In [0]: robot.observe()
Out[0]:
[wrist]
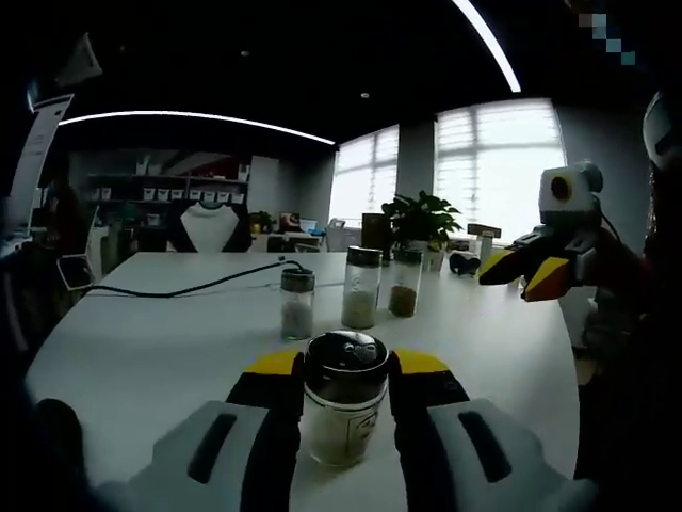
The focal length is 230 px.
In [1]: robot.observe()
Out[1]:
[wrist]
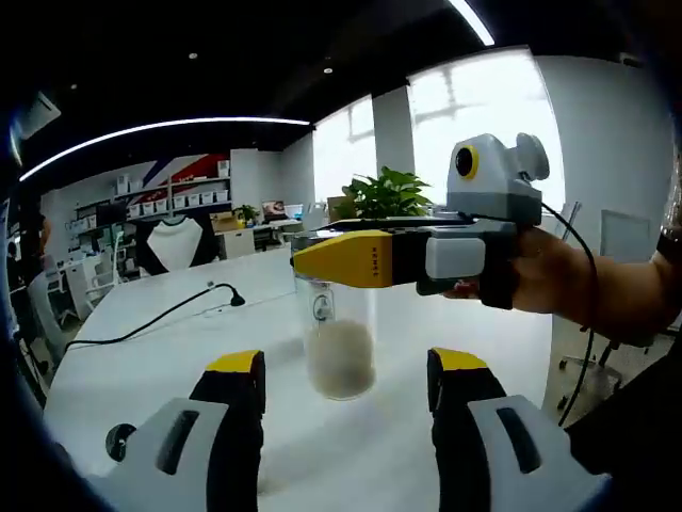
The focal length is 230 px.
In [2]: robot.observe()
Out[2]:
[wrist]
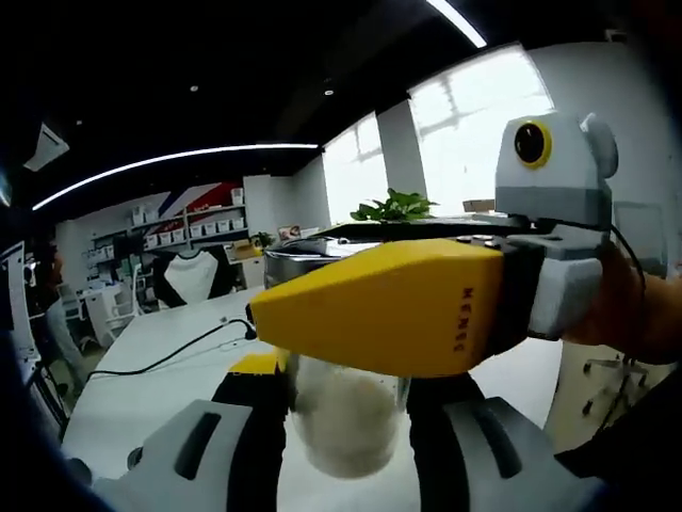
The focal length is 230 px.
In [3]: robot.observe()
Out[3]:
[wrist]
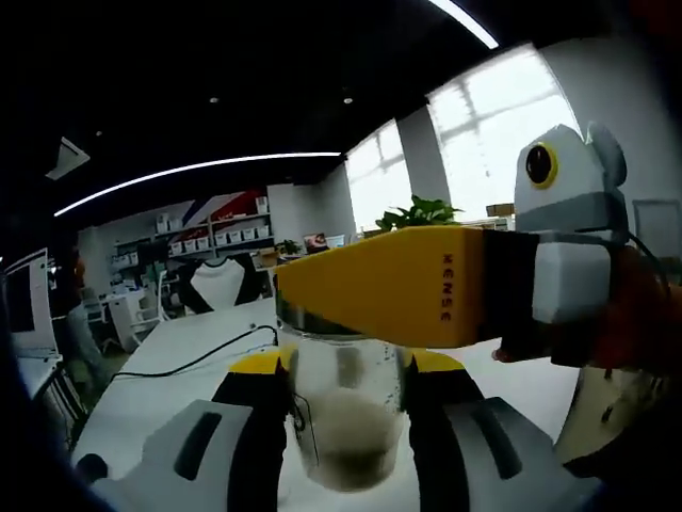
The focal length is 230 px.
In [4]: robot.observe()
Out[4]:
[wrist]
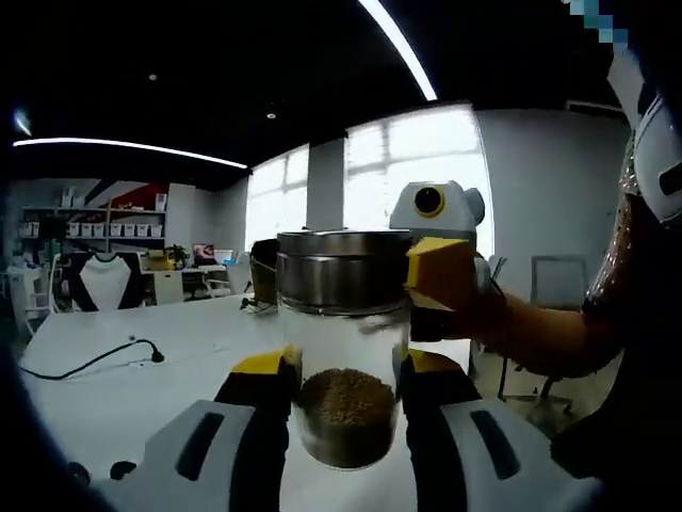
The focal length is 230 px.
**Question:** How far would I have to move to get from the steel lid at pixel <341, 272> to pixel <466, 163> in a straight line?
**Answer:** 2.5 metres

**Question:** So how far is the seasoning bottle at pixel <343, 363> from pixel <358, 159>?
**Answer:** approx 2.9 metres

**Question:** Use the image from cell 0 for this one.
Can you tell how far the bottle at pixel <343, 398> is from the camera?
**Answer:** Roughly 0.1 metres.

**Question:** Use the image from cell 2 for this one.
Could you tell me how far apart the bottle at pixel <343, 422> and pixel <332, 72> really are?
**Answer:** Roughly 3.1 metres in a straight line.

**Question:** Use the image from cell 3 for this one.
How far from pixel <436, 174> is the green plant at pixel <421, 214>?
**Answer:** About 2.0 metres, straight-line.

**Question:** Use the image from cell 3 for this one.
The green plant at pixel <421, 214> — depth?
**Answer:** The depth is 0.9 metres.

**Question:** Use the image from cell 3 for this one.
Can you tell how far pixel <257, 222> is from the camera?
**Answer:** 4.9 metres, roughly.

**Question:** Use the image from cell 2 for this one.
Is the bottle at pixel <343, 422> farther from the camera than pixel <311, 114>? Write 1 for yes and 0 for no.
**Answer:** 0

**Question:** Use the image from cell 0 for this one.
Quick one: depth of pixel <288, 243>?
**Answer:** Close to 3.6 metres.

